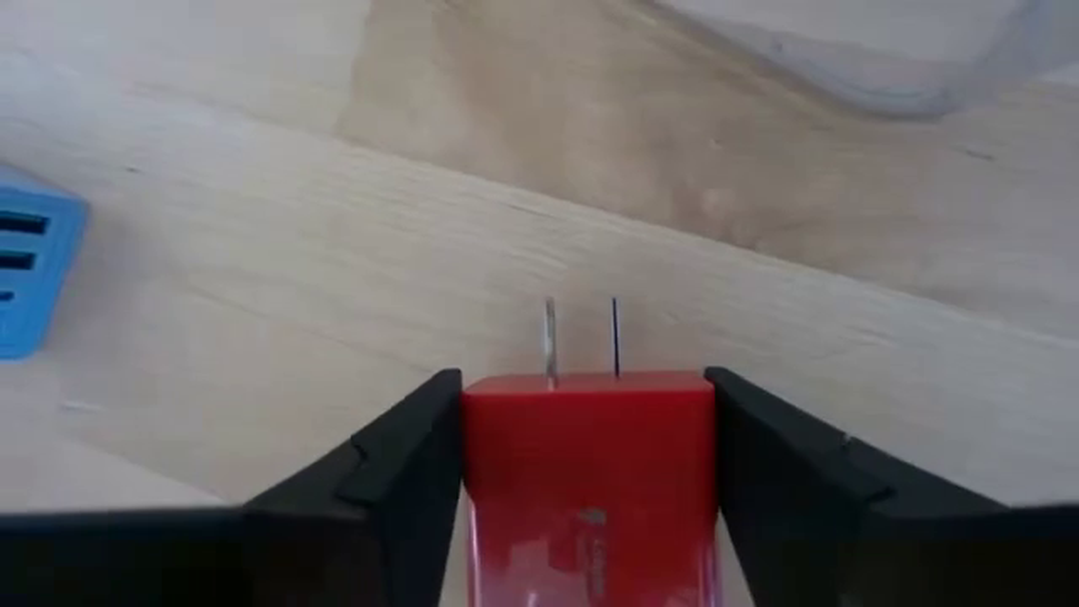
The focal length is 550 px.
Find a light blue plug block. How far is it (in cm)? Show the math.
Pixel: (42, 213)
Opposite edges: (43, 186), (43, 339)
Apparent size = 339 - 186 = 153 px
True size ≈ 4.0 cm
Depth = focal length · true size / apparent size = 550 · 4.0 / 153 = 14.4 cm
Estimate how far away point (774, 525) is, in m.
0.077
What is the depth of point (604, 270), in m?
0.125
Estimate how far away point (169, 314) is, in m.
0.141
